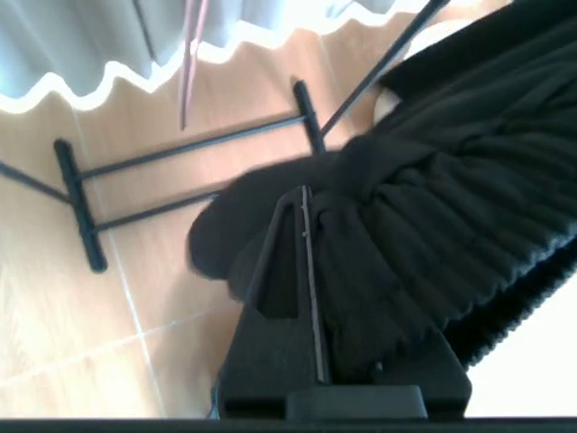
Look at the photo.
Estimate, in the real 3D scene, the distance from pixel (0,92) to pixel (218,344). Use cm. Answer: 95.7 cm or so.
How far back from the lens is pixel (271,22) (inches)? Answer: Roughly 49.0 in from the viewpoint.
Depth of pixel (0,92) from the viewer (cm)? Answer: It's 111.5 cm away.
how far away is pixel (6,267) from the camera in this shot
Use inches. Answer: Somewhere near 44.3 in.
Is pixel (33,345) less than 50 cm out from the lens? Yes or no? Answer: No
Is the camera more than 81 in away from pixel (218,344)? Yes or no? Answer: No
